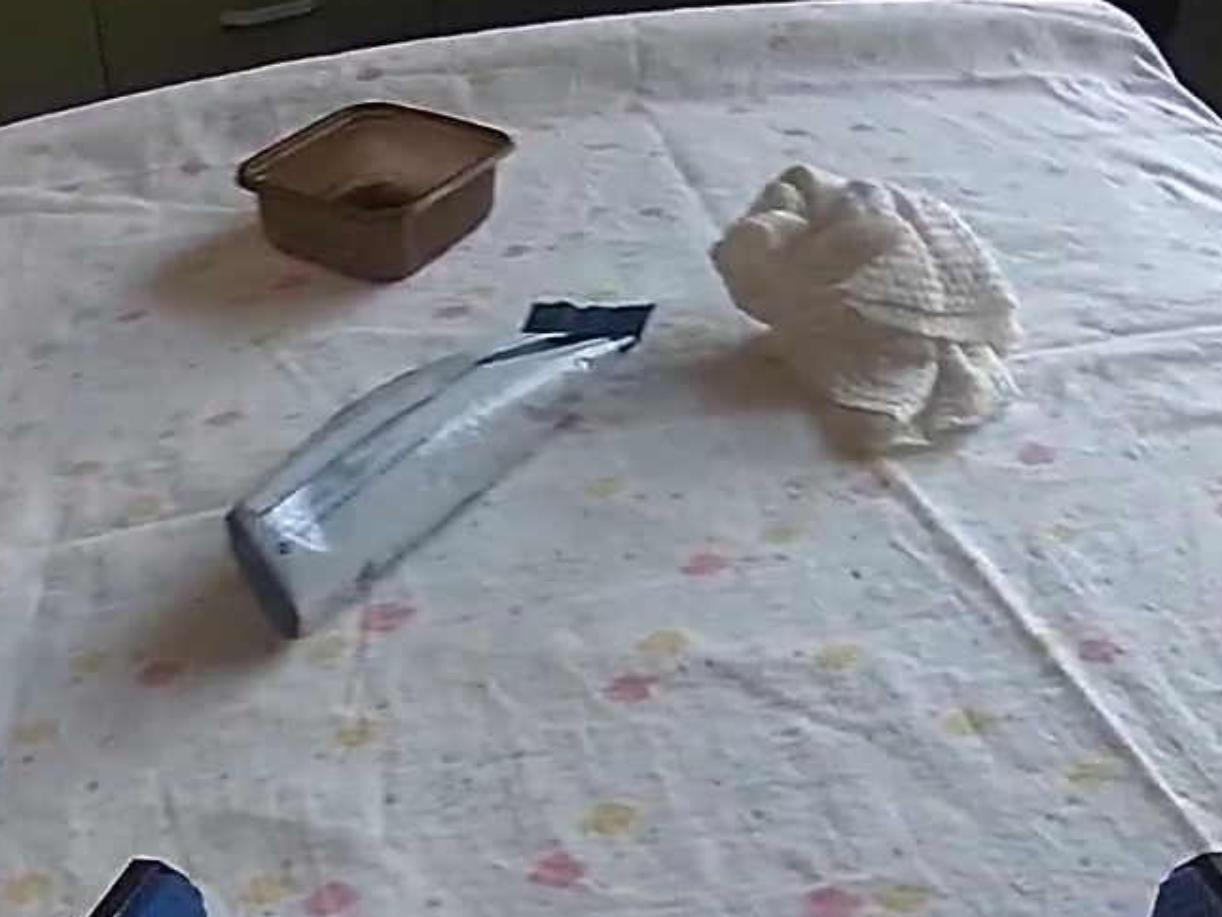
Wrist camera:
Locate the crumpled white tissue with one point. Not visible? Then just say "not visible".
(885,305)
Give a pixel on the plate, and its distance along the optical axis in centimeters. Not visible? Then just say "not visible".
not visible
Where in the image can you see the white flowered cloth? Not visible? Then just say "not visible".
(677,827)
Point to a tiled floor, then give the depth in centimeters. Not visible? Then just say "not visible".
not visible
